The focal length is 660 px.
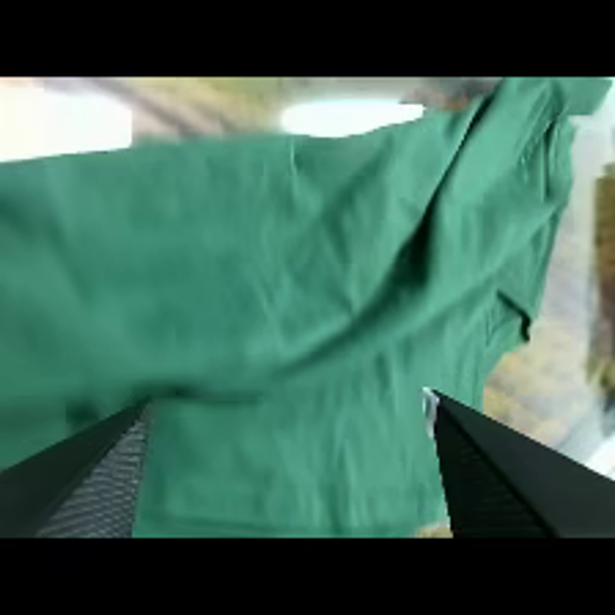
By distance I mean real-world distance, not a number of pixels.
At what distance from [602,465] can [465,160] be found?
470 millimetres

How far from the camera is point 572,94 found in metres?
0.638

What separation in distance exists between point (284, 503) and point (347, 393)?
0.265 ft

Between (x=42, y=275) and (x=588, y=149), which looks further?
(x=588, y=149)

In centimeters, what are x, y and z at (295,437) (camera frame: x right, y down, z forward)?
(0.5, 7.0, 38.7)

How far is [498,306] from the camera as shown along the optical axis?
1.839 ft

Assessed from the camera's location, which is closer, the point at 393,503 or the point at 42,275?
the point at 42,275

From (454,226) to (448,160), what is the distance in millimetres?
48

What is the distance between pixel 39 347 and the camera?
0.273 m

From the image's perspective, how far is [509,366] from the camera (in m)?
0.591

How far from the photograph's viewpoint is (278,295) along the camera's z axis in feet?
1.208

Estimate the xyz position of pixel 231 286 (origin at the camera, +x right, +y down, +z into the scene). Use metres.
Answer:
(-0.028, -0.017, 0.345)

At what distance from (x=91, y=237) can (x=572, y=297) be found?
55.2cm

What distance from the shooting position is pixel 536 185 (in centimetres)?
59.2

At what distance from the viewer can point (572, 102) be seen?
0.639 meters

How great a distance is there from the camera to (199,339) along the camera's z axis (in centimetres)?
33.2

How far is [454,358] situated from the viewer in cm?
51.1

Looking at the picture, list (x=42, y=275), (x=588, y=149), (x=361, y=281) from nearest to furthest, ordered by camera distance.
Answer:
(x=42, y=275), (x=361, y=281), (x=588, y=149)

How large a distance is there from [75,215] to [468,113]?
0.336 m

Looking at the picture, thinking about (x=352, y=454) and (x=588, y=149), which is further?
(x=588, y=149)

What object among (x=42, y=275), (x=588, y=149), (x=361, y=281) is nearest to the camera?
(x=42, y=275)

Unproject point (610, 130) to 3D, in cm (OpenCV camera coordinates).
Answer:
(36.2, -21.0, 73.6)

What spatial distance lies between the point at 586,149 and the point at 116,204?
0.569 meters
